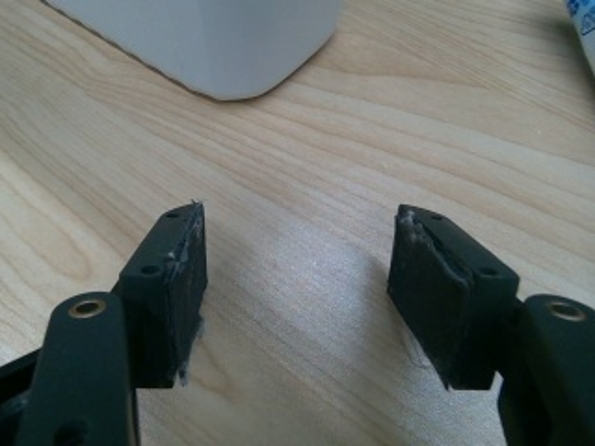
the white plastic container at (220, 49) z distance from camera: 11.8 centimetres
